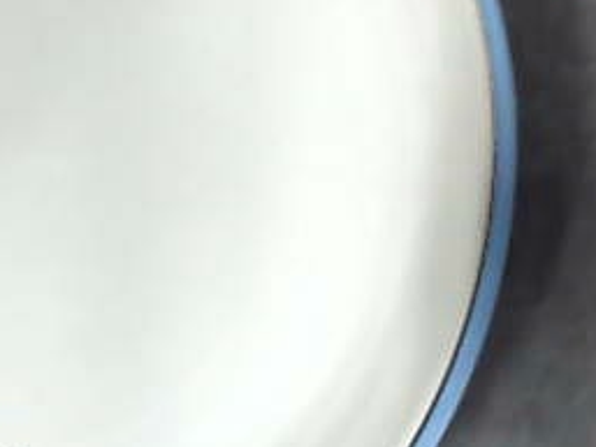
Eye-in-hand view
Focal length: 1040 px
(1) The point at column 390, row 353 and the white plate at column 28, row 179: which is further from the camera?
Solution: The white plate at column 28, row 179.
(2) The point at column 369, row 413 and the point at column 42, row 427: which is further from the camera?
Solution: The point at column 42, row 427.
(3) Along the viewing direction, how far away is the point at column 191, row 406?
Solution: 0.215 meters.
